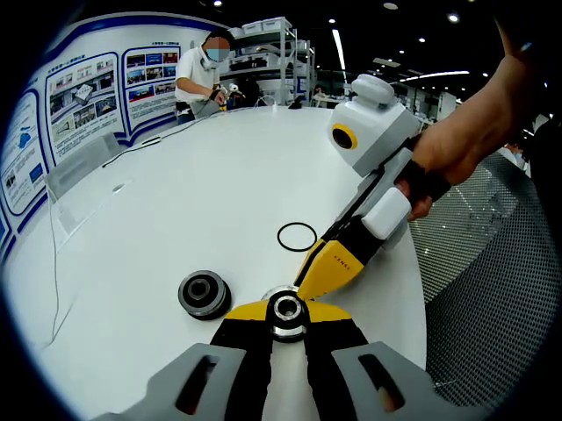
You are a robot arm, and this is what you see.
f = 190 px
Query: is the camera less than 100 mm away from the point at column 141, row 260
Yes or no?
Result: No
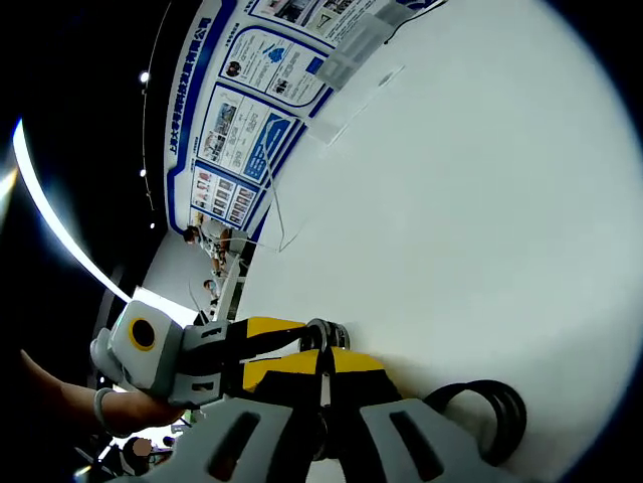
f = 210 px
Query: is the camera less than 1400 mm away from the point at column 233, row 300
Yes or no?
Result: No
